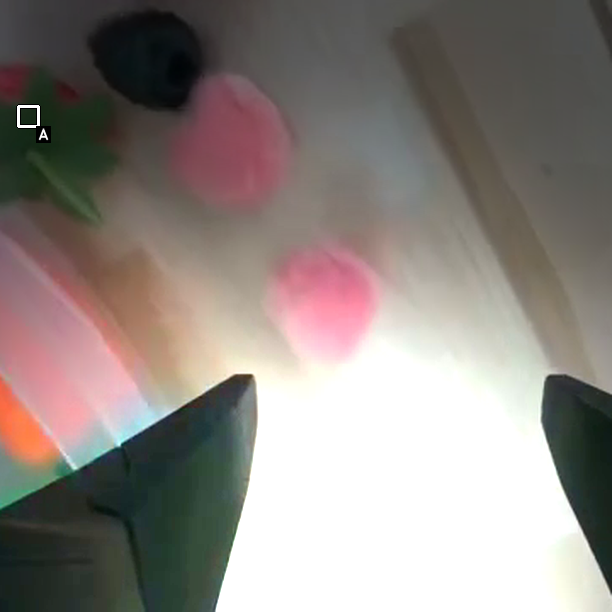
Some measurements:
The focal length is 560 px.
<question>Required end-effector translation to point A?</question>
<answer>left 8.9 cm, up 5.2 cm, forward 4.0 cm</answer>
